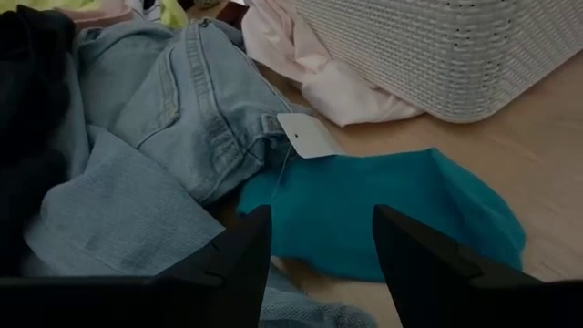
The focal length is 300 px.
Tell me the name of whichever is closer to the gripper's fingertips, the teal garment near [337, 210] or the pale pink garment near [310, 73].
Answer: The teal garment
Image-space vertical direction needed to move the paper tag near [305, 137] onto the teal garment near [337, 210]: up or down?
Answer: Down
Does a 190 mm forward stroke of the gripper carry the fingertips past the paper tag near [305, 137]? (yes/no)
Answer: Yes
